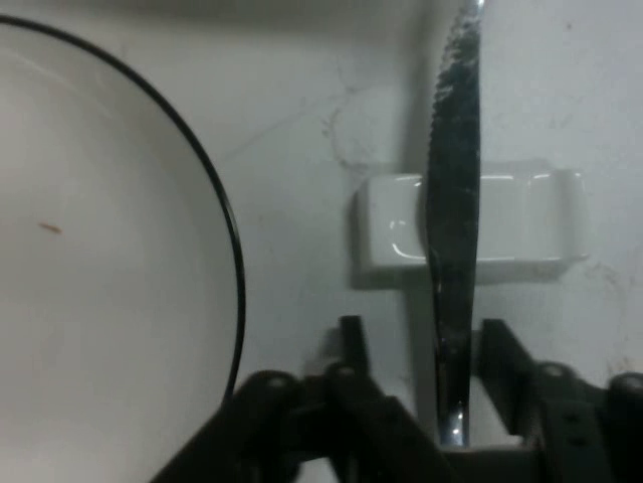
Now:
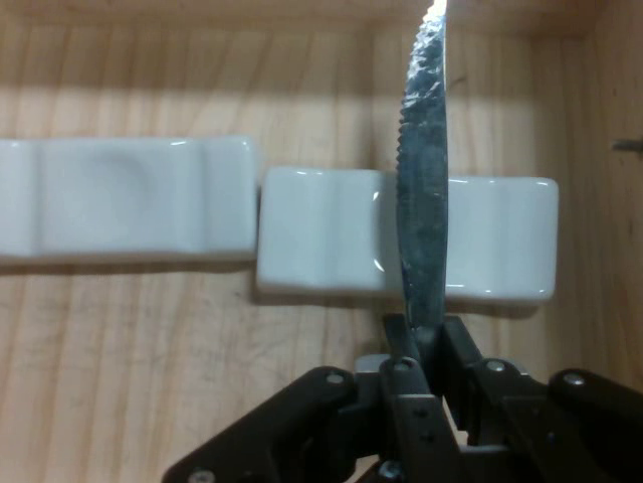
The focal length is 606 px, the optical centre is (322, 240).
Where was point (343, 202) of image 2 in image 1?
out of view
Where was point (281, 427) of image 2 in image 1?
on the gripper
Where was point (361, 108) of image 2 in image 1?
out of view
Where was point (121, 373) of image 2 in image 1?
out of view
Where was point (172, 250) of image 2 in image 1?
out of view
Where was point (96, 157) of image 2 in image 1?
out of view
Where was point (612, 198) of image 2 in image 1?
out of view
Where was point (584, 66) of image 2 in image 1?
out of view
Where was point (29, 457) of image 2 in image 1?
out of view
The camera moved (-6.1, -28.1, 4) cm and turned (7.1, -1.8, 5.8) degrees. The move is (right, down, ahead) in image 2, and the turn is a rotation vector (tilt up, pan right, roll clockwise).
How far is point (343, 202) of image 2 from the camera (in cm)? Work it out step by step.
Same point in image 1: out of view, so can't triangulate
Depth by eye ≈ 21.3 cm
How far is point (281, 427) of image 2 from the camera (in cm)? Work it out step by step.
Same point in image 1: it moves with the camera, so can't triangulate
Depth by eye ≈ 11.4 cm
